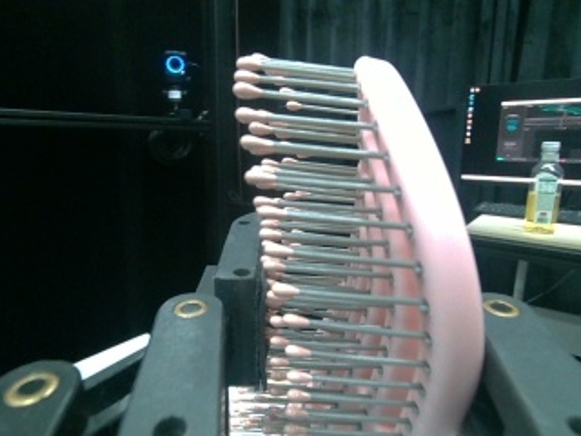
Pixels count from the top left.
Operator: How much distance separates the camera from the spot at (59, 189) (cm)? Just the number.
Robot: 114.5
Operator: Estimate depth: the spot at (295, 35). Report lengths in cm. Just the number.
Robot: 220.0
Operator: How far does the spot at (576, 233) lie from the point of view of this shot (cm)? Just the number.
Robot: 107.9
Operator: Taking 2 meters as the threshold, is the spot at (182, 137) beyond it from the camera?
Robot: nope
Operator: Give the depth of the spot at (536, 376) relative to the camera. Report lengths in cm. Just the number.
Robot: 5.8
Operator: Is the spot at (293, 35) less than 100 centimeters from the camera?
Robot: nope
